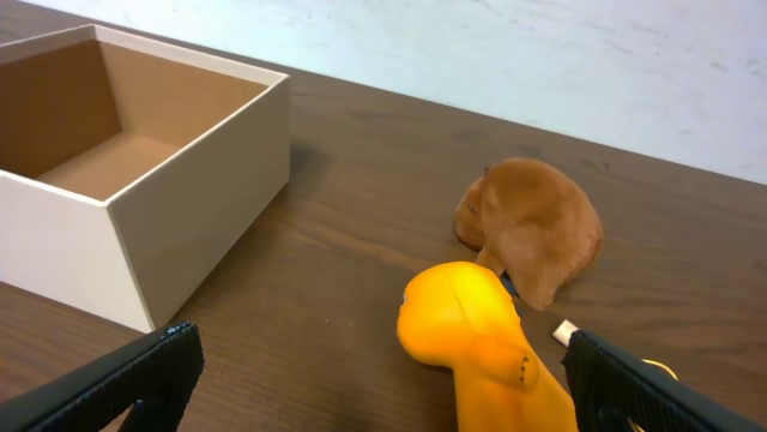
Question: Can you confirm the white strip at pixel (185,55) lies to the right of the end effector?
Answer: No

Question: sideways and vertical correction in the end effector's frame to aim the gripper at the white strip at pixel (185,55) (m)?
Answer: The gripper should go 0.161 m left and 0.058 m up.

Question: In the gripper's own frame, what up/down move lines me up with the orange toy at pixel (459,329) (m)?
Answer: The up/down offset of the orange toy at pixel (459,329) from the tool axis, in the gripper frame, is 0.066 m down.

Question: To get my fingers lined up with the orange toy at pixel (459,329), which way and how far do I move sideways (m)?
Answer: It's 0.041 m right.

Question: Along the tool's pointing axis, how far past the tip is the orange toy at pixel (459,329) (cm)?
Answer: Still 8.6 cm.

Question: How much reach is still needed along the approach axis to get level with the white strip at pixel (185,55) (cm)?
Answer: That'd be 26.7 cm.

